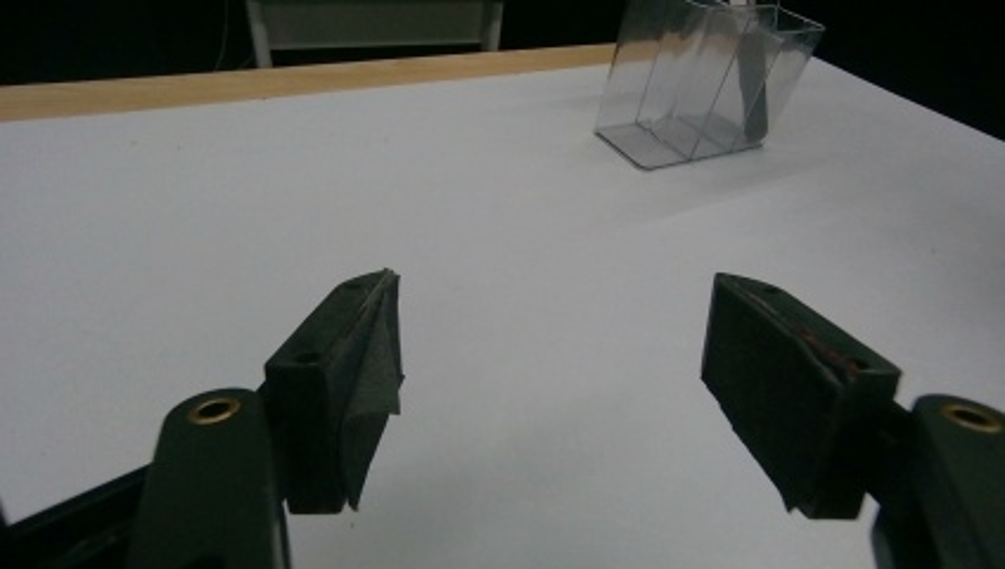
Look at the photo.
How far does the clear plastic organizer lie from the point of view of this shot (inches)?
11.8
